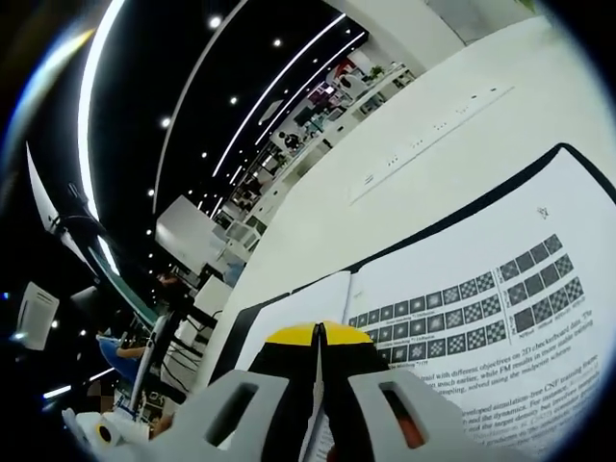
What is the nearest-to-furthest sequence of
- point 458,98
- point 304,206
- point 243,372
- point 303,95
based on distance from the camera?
point 243,372 → point 458,98 → point 304,206 → point 303,95

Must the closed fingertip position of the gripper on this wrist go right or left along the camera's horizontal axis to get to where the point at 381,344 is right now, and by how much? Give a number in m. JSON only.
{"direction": "right", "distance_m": 0.036}

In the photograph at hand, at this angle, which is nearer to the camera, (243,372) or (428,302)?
(243,372)

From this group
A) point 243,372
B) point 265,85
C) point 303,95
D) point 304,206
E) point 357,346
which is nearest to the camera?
point 243,372

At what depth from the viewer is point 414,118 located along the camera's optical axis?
12.39 inches

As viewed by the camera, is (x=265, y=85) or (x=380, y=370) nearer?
(x=380, y=370)

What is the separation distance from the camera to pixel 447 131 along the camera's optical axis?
197 millimetres

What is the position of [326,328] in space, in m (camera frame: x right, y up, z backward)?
(0.006, -0.049, -0.099)

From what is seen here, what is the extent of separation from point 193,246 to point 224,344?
13.687 feet

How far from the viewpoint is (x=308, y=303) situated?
0.672ft

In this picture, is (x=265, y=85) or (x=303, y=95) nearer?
(x=265, y=85)

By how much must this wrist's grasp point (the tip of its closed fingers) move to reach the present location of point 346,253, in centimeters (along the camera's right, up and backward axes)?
(3.0, 4.2, -9.3)

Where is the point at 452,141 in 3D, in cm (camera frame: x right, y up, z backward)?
(15.8, 10.9, -17.7)

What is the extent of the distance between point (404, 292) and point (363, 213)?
144 mm

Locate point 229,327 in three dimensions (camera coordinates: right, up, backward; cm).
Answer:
(-18.5, -19.9, -38.1)

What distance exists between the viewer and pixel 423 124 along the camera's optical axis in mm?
265

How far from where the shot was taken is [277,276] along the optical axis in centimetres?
34.5

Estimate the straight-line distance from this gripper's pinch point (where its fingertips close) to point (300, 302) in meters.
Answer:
0.097

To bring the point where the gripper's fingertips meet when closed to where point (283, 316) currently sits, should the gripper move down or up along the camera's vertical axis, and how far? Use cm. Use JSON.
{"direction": "down", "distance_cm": 3.6}

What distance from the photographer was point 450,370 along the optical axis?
61 mm

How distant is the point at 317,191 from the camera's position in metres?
0.531

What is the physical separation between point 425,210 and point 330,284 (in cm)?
11.3

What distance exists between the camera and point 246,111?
410.7cm

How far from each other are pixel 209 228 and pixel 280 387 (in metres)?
4.736

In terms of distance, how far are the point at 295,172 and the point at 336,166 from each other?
7.778 ft

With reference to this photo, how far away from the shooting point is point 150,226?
3.686m

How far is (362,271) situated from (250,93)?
197.74 inches
